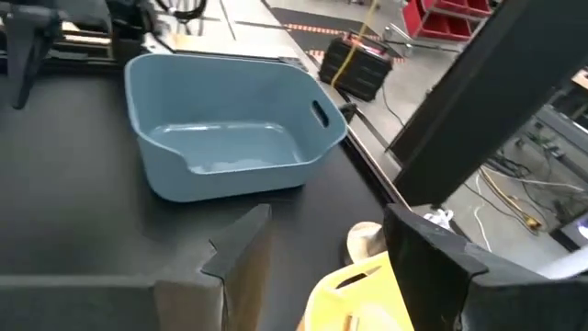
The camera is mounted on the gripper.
What's the 3D distance the surface at (x=36, y=64) to the blue bin located at (x=230, y=138)?
=> 27 cm.
What depth would a depth sensor at the camera report for the blue bin located at (x=230, y=138)?
=> 50 cm.
Estimate the distance from the camera to the surface at (x=35, y=97).
=> 43 cm.
what depth is the surface at (x=36, y=64) at
=> 26 cm.
Is the surface at (x=96, y=273) farther from the camera than the surface at (x=251, y=245)?
=> Yes.
Which of the surface at (x=322, y=302) and the surface at (x=289, y=290) is at the front, depth-wise?
=> The surface at (x=322, y=302).
Give me the range from the camera to the surface at (x=110, y=179).
=> 38 cm.
Compute the norm of the vector from the surface at (x=35, y=97) to the surface at (x=289, y=290).
=> 46 cm.
